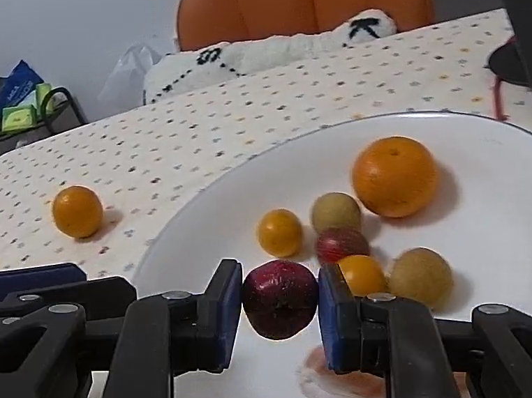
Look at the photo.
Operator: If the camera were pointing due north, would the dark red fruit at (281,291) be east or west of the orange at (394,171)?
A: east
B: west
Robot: B
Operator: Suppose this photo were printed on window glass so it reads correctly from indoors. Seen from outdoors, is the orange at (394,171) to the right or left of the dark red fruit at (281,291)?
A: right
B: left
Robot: B
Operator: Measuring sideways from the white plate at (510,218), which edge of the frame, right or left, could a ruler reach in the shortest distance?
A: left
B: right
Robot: B
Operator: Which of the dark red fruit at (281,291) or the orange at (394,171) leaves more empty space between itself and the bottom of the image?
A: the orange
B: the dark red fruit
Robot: A
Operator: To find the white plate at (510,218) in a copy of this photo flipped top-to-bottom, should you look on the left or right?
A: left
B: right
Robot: B
